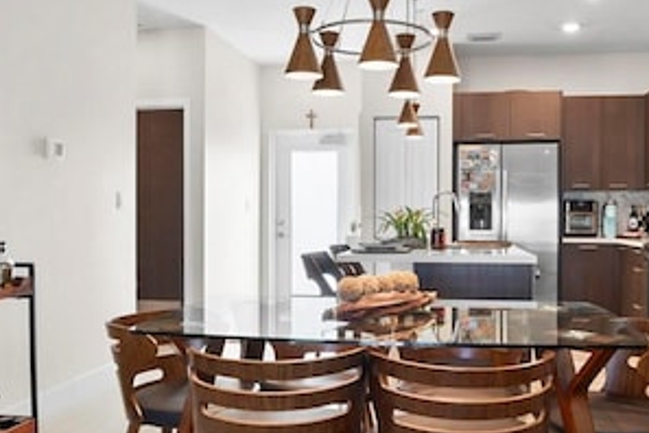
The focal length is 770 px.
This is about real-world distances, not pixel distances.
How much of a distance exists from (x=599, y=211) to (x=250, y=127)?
11.6ft

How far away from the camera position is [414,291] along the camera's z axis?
3057mm

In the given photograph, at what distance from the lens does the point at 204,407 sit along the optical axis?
2183mm

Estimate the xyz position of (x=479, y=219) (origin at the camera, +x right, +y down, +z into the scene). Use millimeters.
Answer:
(1461, 30, 7146)

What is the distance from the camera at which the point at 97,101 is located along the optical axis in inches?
188

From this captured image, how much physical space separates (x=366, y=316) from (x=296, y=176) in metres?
5.28

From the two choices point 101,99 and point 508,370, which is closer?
point 508,370

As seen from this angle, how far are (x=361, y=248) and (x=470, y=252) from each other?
2.36 feet

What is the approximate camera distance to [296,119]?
312 inches

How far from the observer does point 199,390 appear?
2172mm

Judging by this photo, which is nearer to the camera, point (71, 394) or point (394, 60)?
point (394, 60)

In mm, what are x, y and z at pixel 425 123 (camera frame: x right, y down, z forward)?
(986, -906, 7442)

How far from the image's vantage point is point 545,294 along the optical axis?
275 inches

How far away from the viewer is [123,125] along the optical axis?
512 centimetres

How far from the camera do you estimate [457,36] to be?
22.0 feet

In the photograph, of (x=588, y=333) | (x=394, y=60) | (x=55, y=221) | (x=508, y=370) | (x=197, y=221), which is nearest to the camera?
(x=508, y=370)

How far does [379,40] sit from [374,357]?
1.19 m

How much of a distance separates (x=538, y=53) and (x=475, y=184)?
4.81 feet

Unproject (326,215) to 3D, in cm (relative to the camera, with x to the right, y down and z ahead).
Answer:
(3, -1, 788)

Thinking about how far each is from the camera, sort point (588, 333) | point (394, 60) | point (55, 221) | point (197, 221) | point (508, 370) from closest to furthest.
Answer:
point (508, 370), point (588, 333), point (394, 60), point (55, 221), point (197, 221)

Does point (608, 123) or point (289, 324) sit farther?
point (608, 123)

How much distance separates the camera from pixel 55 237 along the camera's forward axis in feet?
14.3

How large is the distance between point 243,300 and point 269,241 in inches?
183
